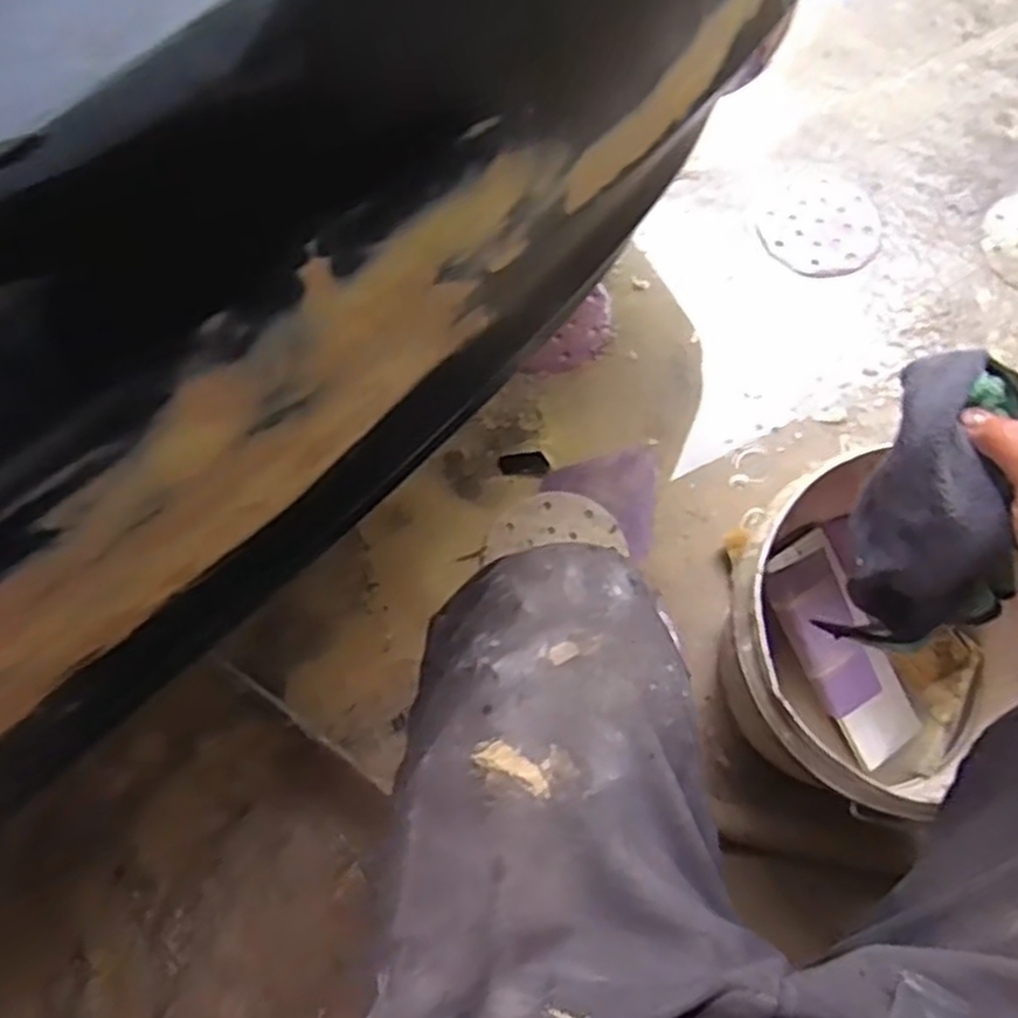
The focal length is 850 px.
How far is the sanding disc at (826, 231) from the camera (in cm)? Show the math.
Opposite edges: (754, 228), (883, 228)
Physical span ≈ 15.2 cm
Span in pixels = 883 − 754 = 129 px
Distance = focal length × physical span / span in pixels = 850 × 15.2 / 129 = 100.2 cm
